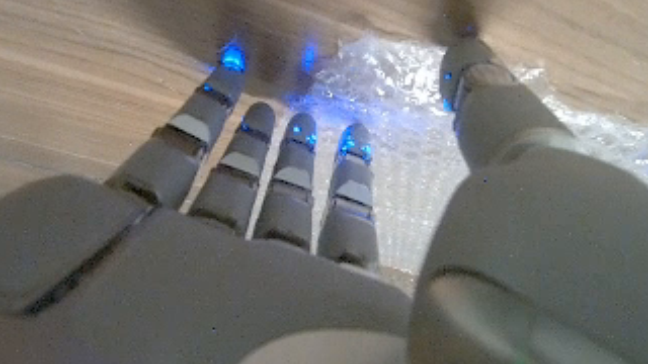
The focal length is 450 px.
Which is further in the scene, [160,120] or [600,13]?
[160,120]

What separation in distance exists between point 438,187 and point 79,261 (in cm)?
22.8

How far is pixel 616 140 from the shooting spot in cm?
18.0

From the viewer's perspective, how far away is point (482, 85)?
0.339 feet

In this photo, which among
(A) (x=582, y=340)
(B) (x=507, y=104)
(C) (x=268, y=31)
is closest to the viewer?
(A) (x=582, y=340)

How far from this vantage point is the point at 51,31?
0.176 meters

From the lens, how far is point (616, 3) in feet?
0.363

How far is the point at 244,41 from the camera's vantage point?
6.22 inches

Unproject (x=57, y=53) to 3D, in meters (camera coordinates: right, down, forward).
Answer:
(-0.118, -0.053, 0.195)

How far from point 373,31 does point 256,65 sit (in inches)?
2.17

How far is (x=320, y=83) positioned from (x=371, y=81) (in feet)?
0.073

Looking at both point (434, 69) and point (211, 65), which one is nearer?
point (434, 69)

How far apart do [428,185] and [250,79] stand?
0.130 m

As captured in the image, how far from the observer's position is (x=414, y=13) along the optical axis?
128 millimetres

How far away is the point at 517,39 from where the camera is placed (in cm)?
13.0

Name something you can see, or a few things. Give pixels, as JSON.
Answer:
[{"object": "bubble wrap", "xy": [616, 150]}]

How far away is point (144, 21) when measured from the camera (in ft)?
0.514

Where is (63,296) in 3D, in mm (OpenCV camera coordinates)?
(-34, 14, 61)
